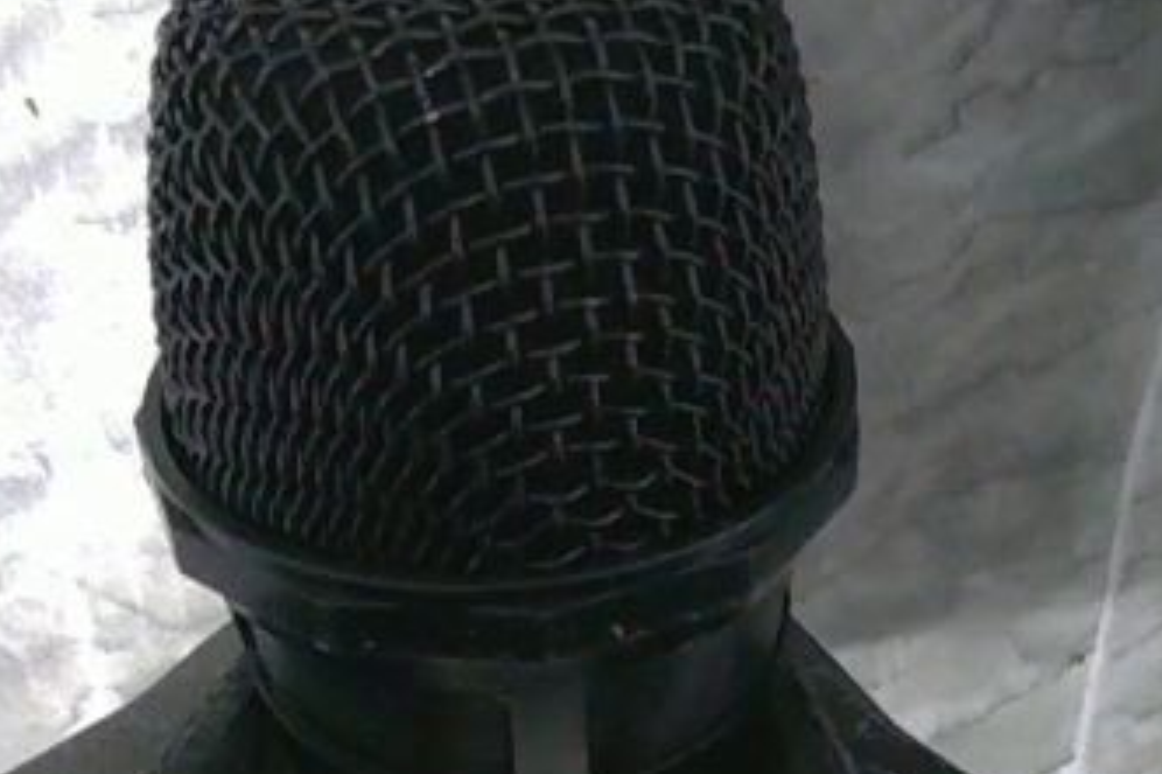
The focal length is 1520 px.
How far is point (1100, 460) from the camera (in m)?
0.140
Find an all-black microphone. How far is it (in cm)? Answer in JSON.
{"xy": [502, 418], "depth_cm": 8.7}
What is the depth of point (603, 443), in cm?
8.8
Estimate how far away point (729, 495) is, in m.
0.092
